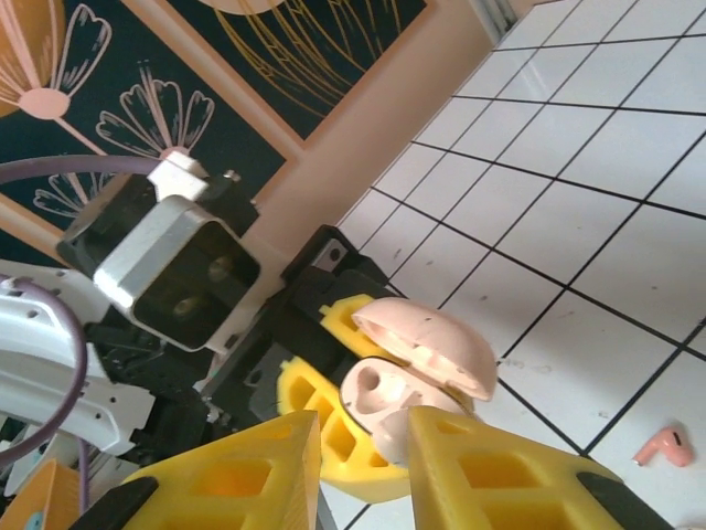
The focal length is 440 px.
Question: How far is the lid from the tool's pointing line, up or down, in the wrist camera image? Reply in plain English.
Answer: Move 0.4 cm up.

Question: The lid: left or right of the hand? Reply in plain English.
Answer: My answer: right.

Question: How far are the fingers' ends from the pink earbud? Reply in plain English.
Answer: 26.4 cm from the fingertips.

